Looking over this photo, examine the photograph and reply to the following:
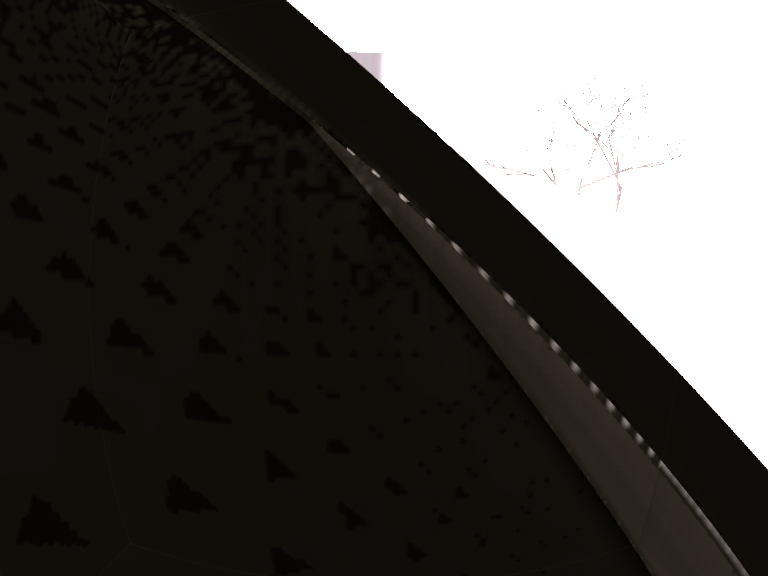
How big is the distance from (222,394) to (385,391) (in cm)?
5.5

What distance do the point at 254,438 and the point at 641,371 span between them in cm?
5.2

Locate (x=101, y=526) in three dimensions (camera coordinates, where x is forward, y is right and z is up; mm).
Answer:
(25, -28, -24)

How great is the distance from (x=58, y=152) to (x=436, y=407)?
0.131 m

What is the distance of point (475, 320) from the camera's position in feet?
1.188

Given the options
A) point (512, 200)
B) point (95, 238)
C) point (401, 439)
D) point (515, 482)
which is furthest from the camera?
point (512, 200)

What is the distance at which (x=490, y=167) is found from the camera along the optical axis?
389.42 inches

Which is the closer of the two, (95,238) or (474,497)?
(95,238)

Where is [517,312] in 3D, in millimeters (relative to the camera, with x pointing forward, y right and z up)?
(286, 106, -19)

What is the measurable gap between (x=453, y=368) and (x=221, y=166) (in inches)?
5.57

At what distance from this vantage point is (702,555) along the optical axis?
4.08 inches

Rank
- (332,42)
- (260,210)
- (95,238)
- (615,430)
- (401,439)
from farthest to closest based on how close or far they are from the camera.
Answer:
(615,430) → (260,210) → (401,439) → (95,238) → (332,42)

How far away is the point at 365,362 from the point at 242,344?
0.045 meters

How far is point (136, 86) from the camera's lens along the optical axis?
14.2 centimetres

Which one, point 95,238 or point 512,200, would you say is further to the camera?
point 512,200

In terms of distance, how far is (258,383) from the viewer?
0.211 feet

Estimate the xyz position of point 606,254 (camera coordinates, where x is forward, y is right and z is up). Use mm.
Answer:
(4509, 3033, 457)

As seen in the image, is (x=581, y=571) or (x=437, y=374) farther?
(x=437, y=374)

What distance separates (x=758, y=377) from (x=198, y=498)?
415.3 centimetres

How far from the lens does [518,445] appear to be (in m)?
0.152

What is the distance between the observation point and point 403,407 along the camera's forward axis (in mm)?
101

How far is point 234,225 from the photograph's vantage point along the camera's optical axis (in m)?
0.112

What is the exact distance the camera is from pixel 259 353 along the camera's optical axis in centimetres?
7.2
